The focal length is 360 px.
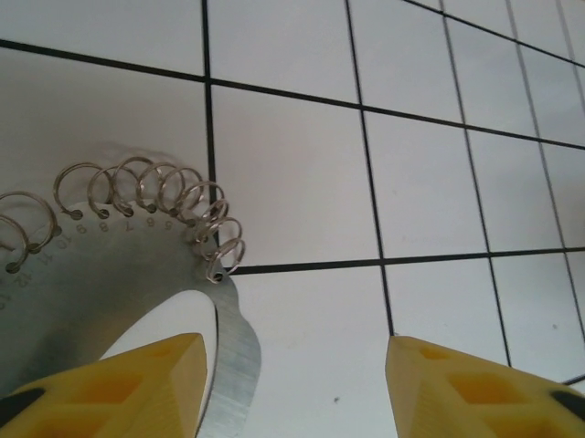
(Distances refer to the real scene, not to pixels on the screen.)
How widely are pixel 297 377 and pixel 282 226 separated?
0.08 m

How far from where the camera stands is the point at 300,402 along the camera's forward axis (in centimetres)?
17.6

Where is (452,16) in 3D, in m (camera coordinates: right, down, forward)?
(0.137, -0.173, 0.303)

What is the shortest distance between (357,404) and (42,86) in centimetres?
21.3

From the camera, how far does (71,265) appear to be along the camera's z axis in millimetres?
144

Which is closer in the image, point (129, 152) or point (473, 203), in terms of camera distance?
point (129, 152)

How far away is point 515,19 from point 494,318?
0.29 m

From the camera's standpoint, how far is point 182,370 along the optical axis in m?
0.07

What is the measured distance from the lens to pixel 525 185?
0.981ft

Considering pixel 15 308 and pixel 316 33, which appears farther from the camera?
pixel 316 33

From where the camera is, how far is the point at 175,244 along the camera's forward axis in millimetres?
163

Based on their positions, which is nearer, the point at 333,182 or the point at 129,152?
the point at 129,152

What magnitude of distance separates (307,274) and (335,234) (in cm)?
2.9

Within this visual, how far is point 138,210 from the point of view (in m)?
0.16

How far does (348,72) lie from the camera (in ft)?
0.77

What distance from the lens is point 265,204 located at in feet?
0.62

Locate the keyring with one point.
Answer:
(111,265)

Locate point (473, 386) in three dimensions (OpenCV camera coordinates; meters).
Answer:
(0.036, 0.033, 0.071)
